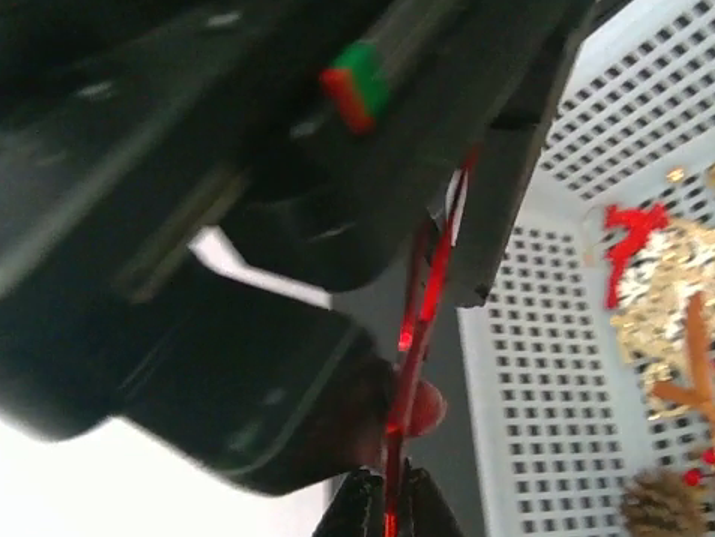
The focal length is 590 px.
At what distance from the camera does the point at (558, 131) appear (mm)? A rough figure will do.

363 millimetres

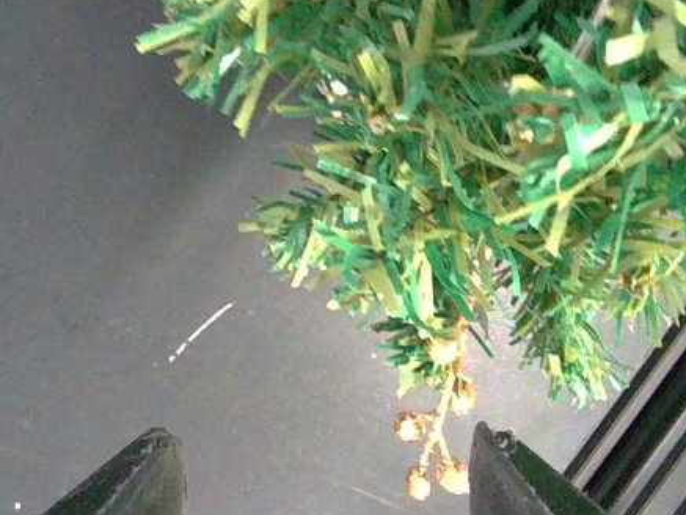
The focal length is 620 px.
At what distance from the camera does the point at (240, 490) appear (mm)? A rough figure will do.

319 millimetres

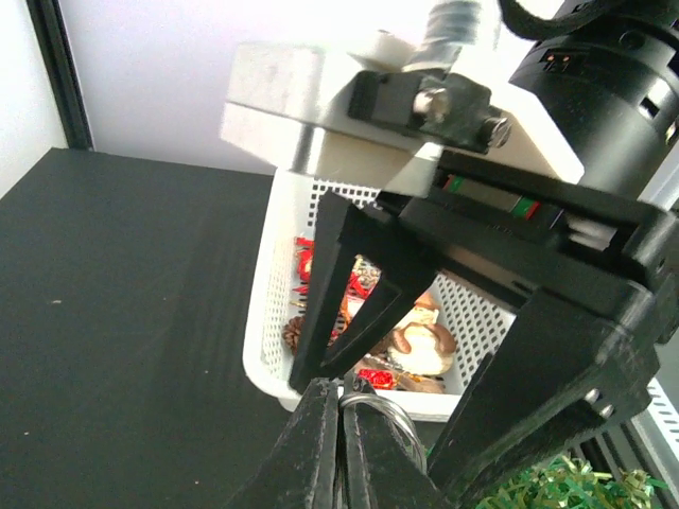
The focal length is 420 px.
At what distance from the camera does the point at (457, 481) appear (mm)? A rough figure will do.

107 millimetres

